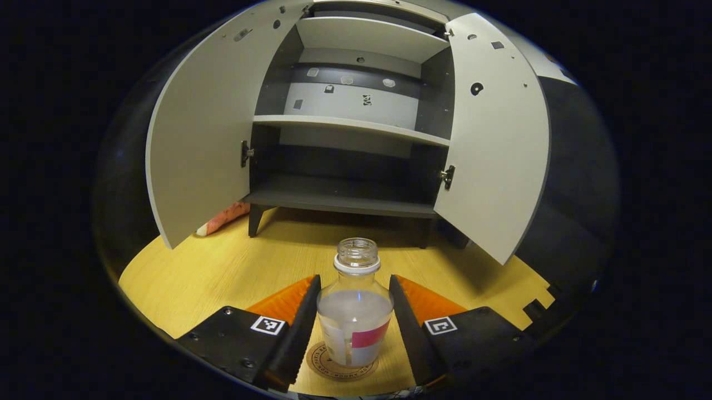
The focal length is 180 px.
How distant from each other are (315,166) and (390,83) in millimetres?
454

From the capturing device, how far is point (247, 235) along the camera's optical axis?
1.369 ft

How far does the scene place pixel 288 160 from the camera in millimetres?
570

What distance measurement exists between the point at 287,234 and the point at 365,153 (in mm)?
390

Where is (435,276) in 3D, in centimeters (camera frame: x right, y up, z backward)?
(19.9, -20.5, -37.1)

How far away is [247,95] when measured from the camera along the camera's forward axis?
8.91 inches

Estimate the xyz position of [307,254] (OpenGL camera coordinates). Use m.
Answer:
(-0.112, -0.138, -0.398)

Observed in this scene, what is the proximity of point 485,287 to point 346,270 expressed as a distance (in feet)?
1.517

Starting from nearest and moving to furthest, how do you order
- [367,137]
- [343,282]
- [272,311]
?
[272,311] < [343,282] < [367,137]

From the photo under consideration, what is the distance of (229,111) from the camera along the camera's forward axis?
0.643 ft

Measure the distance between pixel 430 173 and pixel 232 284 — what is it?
0.566 metres

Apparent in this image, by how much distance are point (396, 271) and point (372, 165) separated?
40.5cm

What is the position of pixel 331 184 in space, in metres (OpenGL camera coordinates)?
(-0.069, 0.064, -0.524)

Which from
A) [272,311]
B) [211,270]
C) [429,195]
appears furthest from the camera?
[429,195]

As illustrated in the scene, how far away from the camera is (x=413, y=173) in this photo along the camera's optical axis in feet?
1.853

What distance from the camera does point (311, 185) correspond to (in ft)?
1.602

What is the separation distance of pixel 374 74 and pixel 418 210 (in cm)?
56.5

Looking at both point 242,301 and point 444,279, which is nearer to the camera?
point 242,301

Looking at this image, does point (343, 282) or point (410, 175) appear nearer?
point (343, 282)

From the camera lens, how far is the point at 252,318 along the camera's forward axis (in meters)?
0.063

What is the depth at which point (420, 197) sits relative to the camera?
1.652 feet

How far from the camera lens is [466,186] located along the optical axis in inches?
11.97

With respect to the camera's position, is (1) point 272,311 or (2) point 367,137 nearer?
(1) point 272,311
